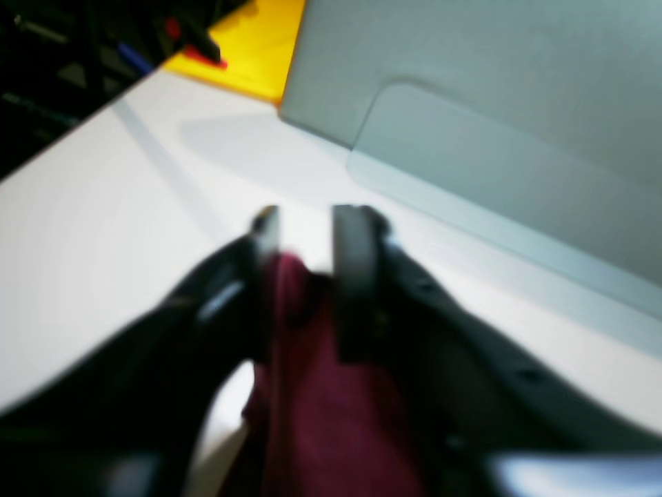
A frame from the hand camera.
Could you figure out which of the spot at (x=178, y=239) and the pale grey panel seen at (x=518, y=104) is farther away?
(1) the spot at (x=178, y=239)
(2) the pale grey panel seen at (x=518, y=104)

2

